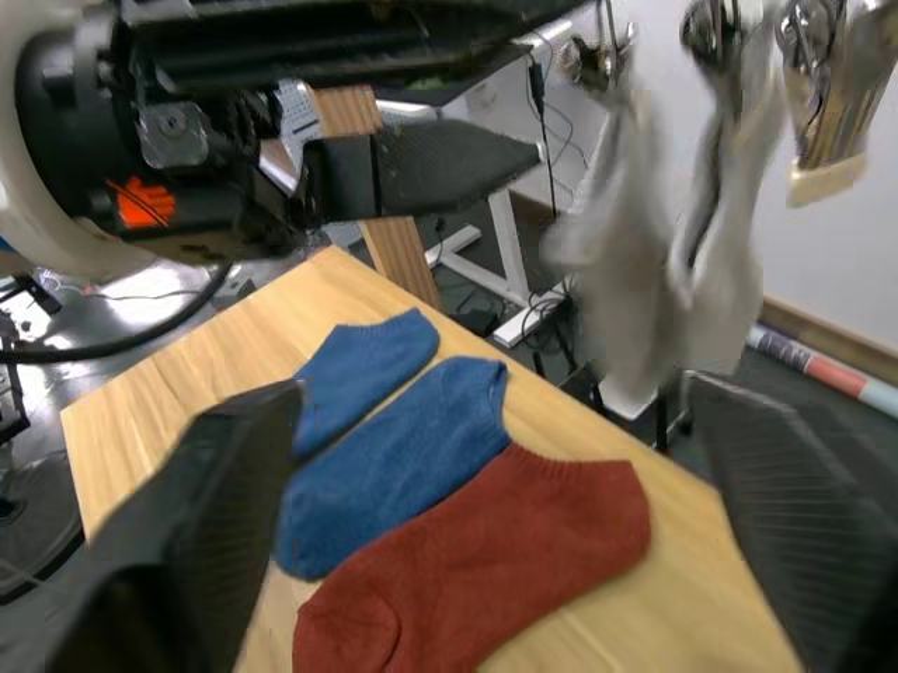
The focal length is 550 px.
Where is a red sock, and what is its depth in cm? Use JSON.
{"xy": [538, 532], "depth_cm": 30.2}
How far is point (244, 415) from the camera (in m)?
0.08
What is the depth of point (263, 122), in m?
0.14
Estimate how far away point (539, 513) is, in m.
0.31
